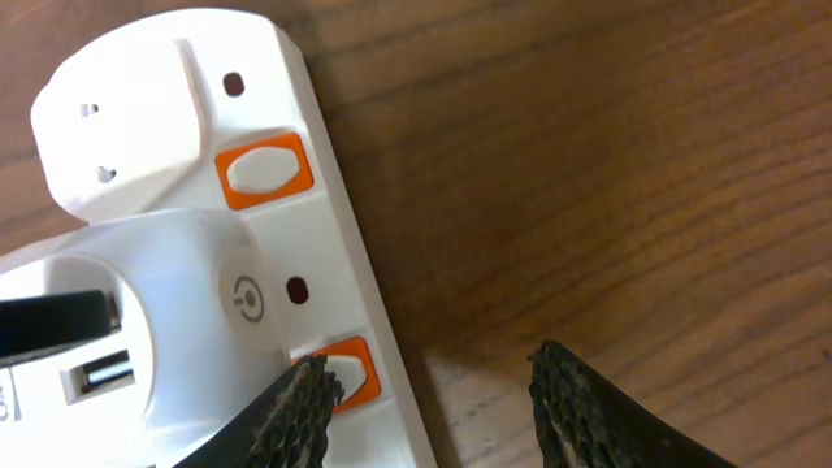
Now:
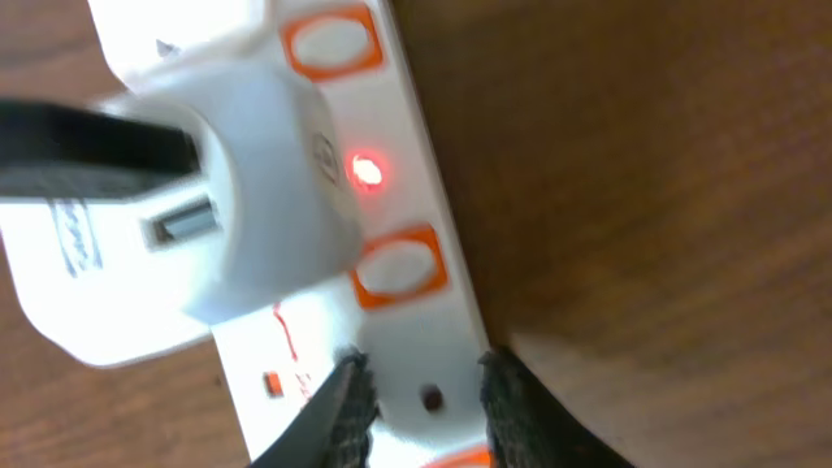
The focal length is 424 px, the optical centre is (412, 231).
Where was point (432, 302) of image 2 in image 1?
[365, 412]
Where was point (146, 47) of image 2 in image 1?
[88, 174]
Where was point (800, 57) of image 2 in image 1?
[687, 170]
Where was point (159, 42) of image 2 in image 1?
[101, 169]
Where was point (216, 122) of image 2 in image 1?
[132, 278]
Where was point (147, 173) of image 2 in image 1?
[67, 343]
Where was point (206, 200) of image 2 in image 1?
[126, 354]
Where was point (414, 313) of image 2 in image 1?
[348, 425]
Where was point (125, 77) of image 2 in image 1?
[66, 203]
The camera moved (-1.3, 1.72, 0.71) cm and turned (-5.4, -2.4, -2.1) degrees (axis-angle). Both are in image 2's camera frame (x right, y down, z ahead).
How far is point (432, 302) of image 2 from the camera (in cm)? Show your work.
In image 1: (365, 412)
Lens distortion: small
Corrected for the turn = (365, 412) rotated by (5.4, 2.4, 2.1) degrees = (379, 364)
Disparity in y = 364 - 302 = 62 px
Pixels from centre = 364 - 231 = 133 px
Depth = (focal length * move down - pixels from centre * move ahead) / disparity = (424 * 1.72 - 133 * 0.71) / 62 = (729.28 - 94.43) / 62 = 634.85 / 62 = 10.2 cm
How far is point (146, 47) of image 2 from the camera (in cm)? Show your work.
In image 1: (88, 174)
Lens distortion: small
Corrected for the turn = (88, 174) rotated by (5.4, 2.4, 2.1) degrees = (113, 124)
Disparity in y = 124 - 47 = 77 px
Pixels from centre = 124 - 231 = -107 px
Depth = (focal length * move down - pixels from centre * move ahead) / disparity = (424 * 1.72 - (-107) * 0.71) / 77 = (729.28 - (-75.97)) / 77 = 805.25 / 77 = 10.5 cm
